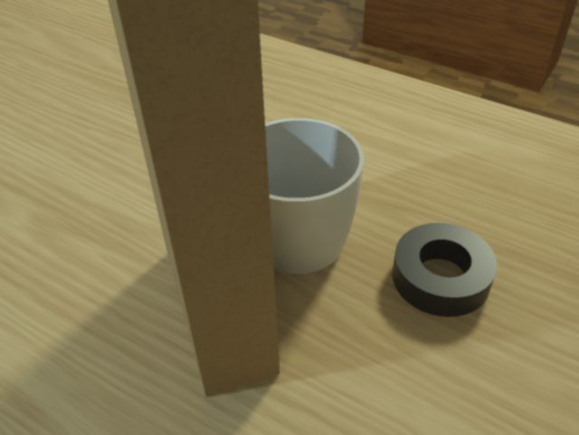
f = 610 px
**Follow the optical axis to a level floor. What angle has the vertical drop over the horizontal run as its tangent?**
approx. 44°

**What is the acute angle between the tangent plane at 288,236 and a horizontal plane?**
approx. 84°

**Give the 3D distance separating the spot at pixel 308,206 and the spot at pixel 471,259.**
approx. 4.4 inches

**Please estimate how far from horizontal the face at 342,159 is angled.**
approx. 86°

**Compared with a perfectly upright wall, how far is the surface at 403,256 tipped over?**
approx. 90°

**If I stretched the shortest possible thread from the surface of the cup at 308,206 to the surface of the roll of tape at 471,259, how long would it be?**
approx. 1.2 inches

